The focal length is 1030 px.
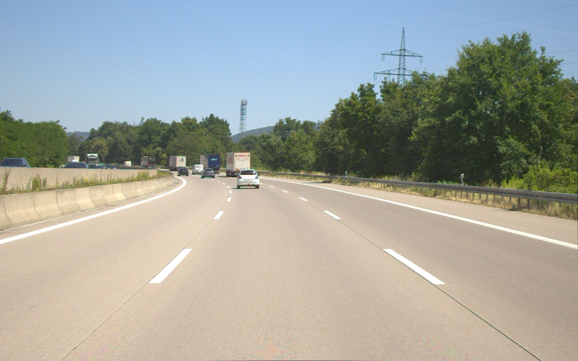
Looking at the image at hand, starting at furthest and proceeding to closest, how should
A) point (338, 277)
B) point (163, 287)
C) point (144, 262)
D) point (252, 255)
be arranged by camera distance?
point (252, 255)
point (144, 262)
point (338, 277)
point (163, 287)

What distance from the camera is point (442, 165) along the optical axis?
7659 cm

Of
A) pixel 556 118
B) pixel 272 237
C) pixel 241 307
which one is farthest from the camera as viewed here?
pixel 556 118

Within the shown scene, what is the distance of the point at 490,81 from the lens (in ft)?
226

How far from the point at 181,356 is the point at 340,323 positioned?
2.26 metres

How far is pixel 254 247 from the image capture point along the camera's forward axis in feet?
65.1

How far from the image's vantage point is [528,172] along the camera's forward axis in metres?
65.4

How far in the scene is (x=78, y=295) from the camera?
12.3m

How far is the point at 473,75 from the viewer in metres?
68.3

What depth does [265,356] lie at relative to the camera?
330 inches

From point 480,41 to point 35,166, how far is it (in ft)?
126

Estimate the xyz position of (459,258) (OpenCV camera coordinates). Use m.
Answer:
(2.94, 1.38, 17.61)

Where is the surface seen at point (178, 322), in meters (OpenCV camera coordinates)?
(-1.07, 1.42, 10.14)

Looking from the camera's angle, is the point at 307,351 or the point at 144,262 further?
the point at 144,262

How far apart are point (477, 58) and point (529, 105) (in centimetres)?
528

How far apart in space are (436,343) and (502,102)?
5922 cm

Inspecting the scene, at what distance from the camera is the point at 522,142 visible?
64.6 m

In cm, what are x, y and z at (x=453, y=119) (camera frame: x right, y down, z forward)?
(1119, -385, 6928)

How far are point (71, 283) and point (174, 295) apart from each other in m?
2.00

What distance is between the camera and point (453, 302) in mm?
11793

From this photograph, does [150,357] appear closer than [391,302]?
Yes

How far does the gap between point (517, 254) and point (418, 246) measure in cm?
244
